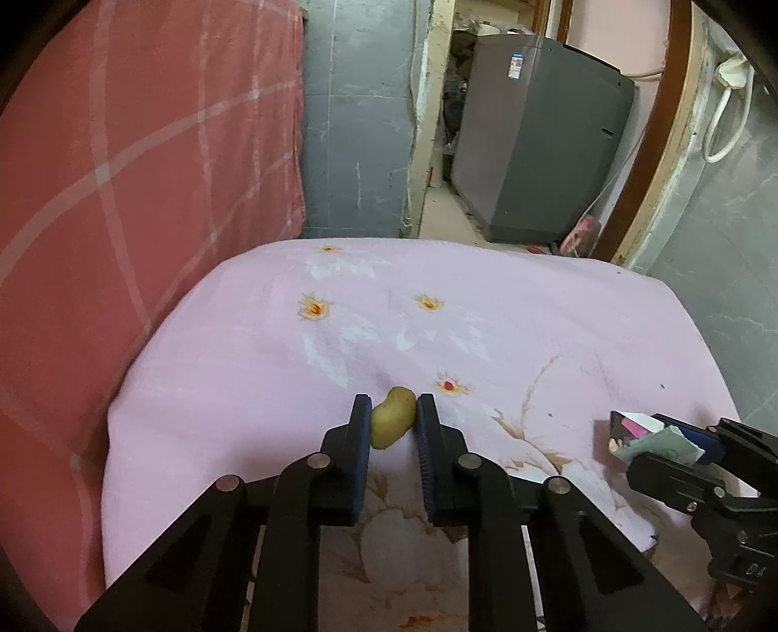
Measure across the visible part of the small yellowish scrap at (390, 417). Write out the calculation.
Real size ≈ 1.6 cm
Endpoints: (377, 405), (406, 432)
Size in pixels = √((406 - 377)² + (432 - 405)²) = 40 px
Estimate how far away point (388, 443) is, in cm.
10.8
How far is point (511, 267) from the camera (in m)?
0.196
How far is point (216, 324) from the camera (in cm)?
13.8
